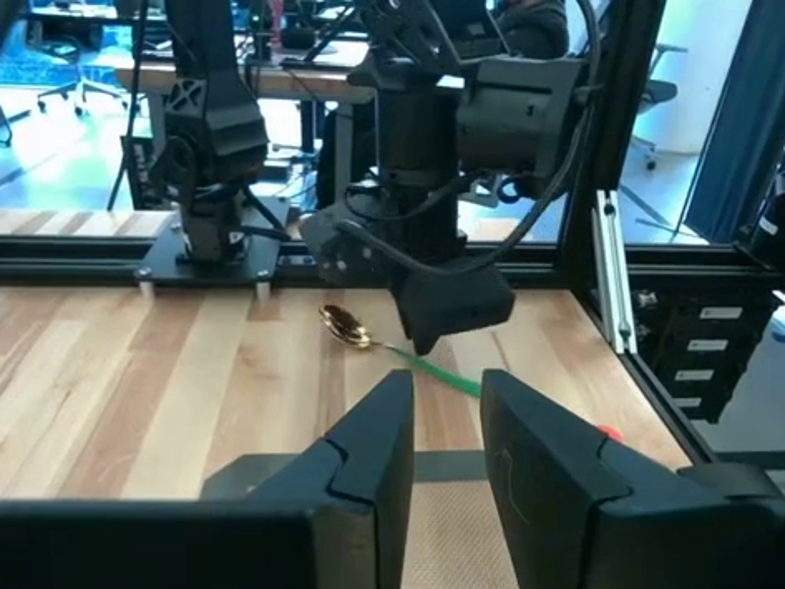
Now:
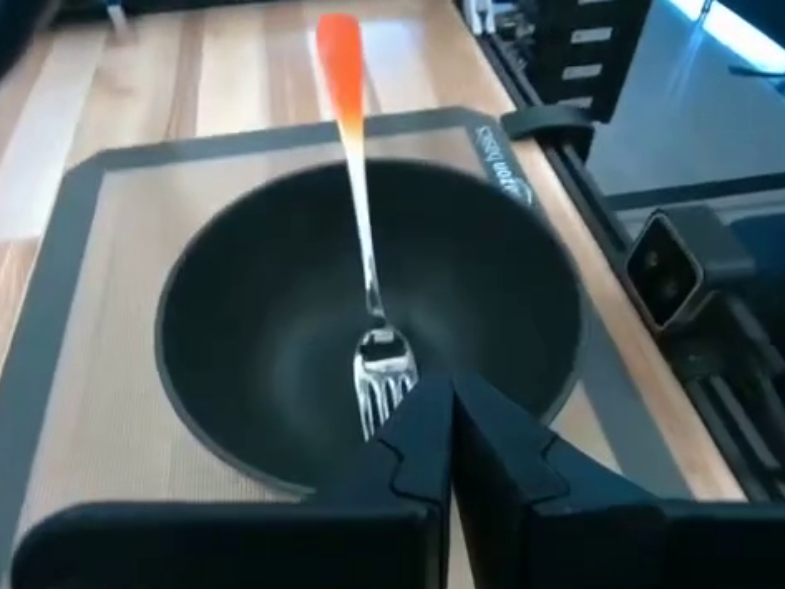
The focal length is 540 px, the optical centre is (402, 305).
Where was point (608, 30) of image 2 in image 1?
[724, 342]
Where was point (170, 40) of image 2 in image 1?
[312, 320]
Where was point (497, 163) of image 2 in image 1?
hidden
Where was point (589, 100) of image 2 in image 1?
[698, 400]
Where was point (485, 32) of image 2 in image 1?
[627, 352]
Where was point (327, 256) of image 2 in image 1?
out of view
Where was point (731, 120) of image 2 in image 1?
[783, 385]
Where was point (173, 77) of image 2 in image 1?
[317, 367]
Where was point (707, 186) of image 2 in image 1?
[772, 455]
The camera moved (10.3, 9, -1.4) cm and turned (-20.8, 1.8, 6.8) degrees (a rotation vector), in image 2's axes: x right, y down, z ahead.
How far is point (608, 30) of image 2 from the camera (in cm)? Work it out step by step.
Match in image 1: (724, 342)
Lens distortion: small
Corrected for the turn = (724, 342) rotated by (20.8, -1.8, -6.8) degrees = (709, 103)
Disparity in x = 709 - 608 = 101 px
Pixels from centre = 709 - 402 = 307 px
Depth = (focal length * move right - pixels from centre * move ahead) / disparity = (540 * 10.3 - 307 * (-1.4)) / 101 = (5562 - (-429.8)) / 101 = 5991.8 / 101 = 59.3 cm
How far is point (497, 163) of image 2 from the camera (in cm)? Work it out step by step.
Match in image 1: hidden, so can't triangulate
Estimated depth: about 35.8 cm
